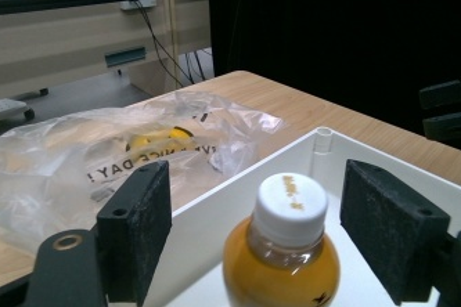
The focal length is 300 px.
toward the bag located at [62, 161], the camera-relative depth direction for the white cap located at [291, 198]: farther
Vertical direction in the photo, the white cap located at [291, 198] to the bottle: down.
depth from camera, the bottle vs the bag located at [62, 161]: closer
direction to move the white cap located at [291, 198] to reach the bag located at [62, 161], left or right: left
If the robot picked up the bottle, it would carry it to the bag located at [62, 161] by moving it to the left in the frame.
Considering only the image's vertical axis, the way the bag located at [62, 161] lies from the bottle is up.
